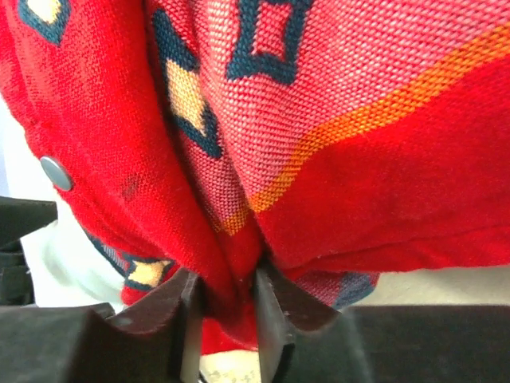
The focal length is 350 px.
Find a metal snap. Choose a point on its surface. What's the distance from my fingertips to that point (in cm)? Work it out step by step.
Where the fingertips would meet: at (229, 258), depth: about 14.8 cm
Metal snap: at (56, 172), depth: about 11.5 cm
Ahead = object depth - fingertip depth = 11.5 - 14.8 = -3.3 cm
Right of the fingertips: about -5.8 cm
Down from the fingertips: about -3.4 cm
Distance = sqrt(ahead^2 + right^2 + down^2) = sqrt((-3.3)^2 + (-5.8)^2 + (-3.4)^2) = 7.5 cm
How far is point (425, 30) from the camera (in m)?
0.062
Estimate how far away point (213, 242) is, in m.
0.107
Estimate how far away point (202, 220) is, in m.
0.103
